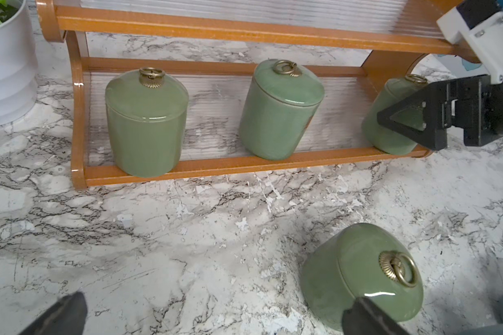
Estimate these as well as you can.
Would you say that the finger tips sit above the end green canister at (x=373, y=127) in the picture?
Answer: no
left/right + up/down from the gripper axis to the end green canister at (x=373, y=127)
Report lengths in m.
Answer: 0.216 right, then 0.053 down
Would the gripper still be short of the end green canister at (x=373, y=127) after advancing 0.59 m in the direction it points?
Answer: no
